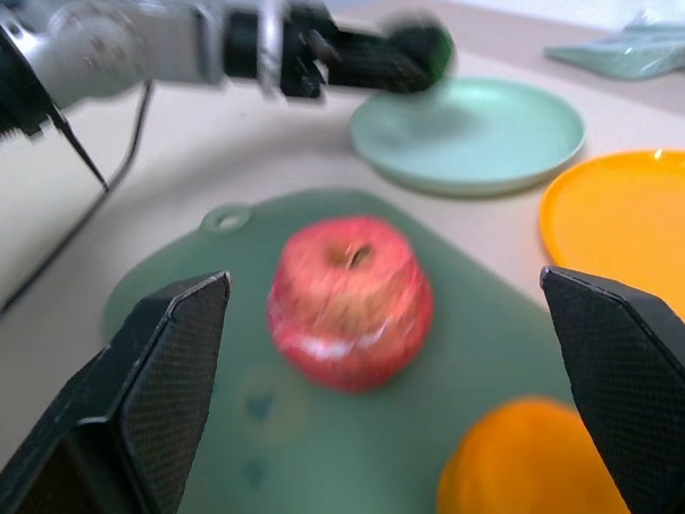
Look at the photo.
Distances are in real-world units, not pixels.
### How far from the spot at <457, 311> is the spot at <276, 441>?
approx. 11.5 cm

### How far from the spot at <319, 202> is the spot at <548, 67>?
approx. 34.3 cm

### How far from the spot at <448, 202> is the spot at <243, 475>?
approx. 22.3 cm

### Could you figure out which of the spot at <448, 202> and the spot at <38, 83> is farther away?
the spot at <448, 202>

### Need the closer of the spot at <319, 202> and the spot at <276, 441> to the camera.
the spot at <276, 441>

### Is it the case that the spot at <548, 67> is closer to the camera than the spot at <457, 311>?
no

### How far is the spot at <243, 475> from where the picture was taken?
approx. 18.9 cm

